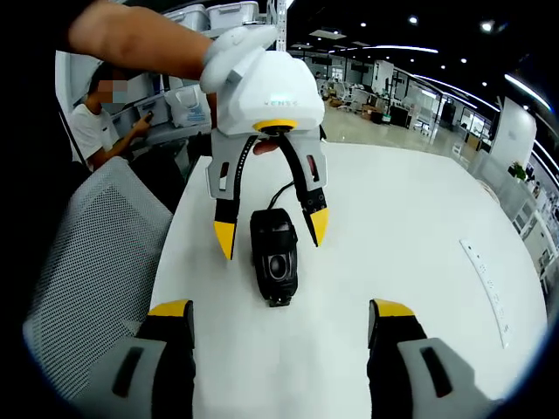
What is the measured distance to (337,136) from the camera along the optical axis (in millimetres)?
2745

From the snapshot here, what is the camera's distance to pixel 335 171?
41.9cm

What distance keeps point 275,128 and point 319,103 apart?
0.107ft

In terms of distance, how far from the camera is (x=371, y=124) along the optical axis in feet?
11.777

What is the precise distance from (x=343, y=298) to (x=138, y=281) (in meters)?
0.300

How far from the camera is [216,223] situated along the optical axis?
180mm

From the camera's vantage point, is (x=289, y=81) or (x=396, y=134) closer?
(x=289, y=81)

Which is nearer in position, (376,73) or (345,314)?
(345,314)

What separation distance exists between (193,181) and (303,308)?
35.6cm

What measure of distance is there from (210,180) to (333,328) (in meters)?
0.207

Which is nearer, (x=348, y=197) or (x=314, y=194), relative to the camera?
(x=314, y=194)

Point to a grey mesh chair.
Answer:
(87, 261)

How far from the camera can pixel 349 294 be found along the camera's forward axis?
209mm

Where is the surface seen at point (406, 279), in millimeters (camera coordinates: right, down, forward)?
(183, 96, 217)

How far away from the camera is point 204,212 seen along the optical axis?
0.312 metres

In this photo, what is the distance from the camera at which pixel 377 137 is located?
292.7 cm

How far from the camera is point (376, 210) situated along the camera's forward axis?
0.323 metres

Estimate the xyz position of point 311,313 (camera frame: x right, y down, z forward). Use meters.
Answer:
(0.033, 0.116, 0.193)
